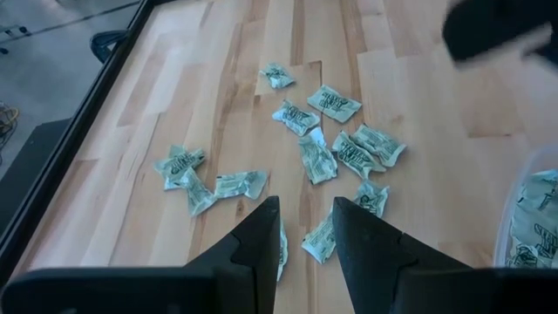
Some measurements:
Q1. Please estimate the real-world length of the pale green packet at (x=378, y=143), taking its longest visible dimension. Report lengths in meters. Roughly is fine. Format: JSON
A1. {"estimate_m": 0.05}

Q2. i need the depth for the green-white paper packet at (x=337, y=107)
Report lengths in meters. Roughly is fine. Format: JSON
A2. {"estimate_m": 0.31}

